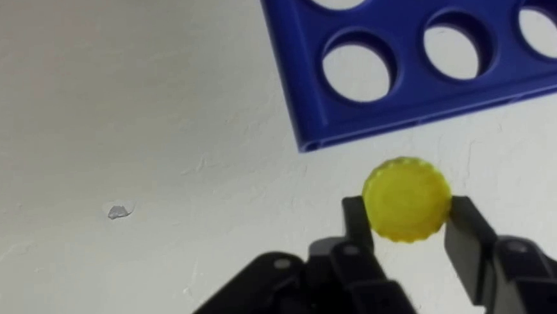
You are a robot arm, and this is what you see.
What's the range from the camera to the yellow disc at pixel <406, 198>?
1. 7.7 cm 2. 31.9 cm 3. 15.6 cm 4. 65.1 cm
3
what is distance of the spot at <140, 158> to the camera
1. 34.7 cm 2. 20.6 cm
1
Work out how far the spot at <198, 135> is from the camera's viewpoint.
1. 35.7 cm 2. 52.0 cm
1
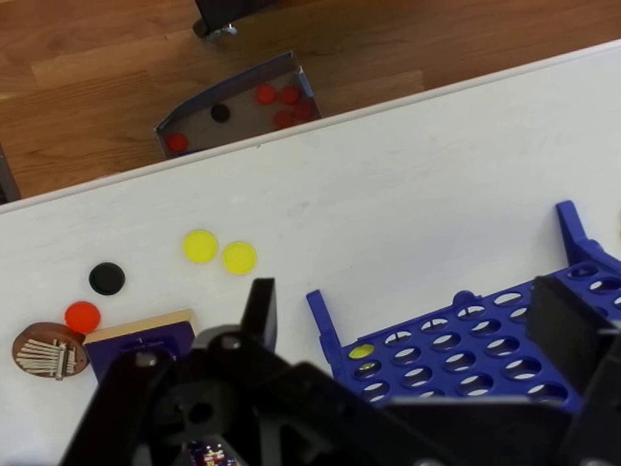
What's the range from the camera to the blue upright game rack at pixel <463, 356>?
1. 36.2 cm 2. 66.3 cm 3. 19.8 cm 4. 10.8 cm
1
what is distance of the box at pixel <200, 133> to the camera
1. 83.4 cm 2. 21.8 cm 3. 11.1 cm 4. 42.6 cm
1
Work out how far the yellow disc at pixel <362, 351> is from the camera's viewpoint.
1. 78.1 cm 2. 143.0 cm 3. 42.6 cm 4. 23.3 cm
3
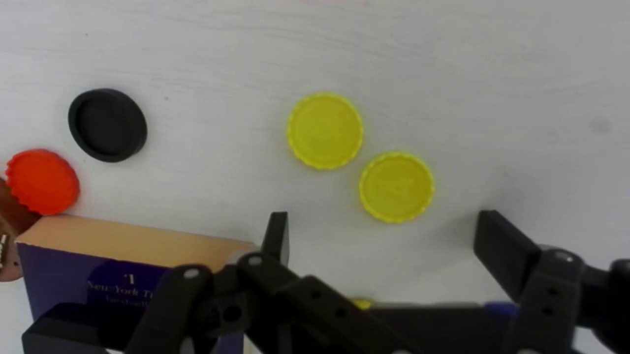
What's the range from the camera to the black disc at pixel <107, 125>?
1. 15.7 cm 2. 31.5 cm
1
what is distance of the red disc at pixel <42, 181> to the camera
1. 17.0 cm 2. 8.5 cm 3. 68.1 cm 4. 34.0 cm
1
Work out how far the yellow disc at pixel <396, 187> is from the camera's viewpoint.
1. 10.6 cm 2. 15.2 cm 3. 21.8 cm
2
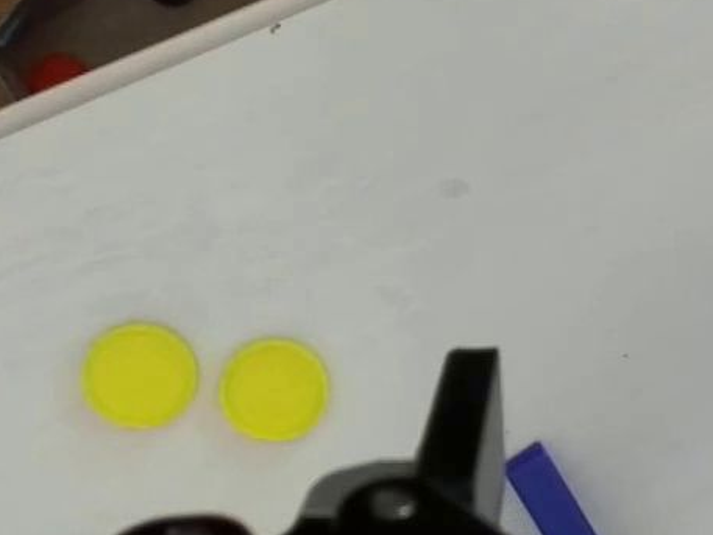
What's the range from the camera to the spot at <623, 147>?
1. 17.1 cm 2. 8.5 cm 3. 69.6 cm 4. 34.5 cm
4
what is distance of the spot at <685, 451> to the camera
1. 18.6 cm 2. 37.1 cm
2
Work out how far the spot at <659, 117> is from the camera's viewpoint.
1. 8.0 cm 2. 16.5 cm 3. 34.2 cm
3
